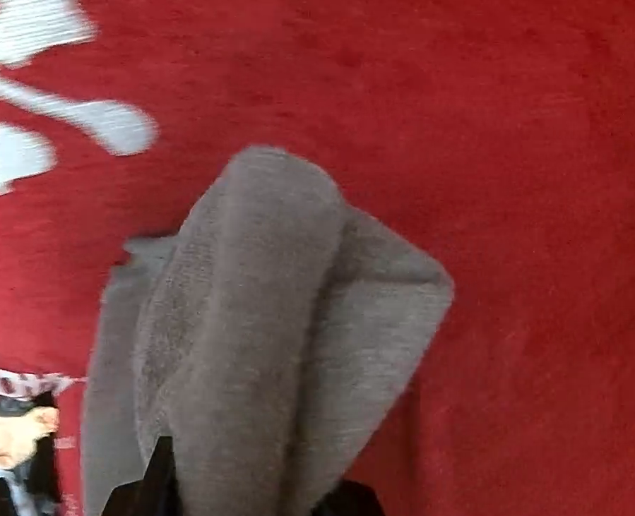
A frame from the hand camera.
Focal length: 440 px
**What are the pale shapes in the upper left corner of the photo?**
White printed markings

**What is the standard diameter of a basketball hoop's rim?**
The rim of a standard basketball hoop has an inner diameter of 18 inches, or about 46 centimetres.

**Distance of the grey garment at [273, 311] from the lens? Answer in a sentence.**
Along the camera's viewing axis, the grey garment at [273, 311] is 9.8 cm out.

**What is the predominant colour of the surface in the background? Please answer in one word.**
Red

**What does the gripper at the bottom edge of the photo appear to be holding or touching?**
A folded grey cloth

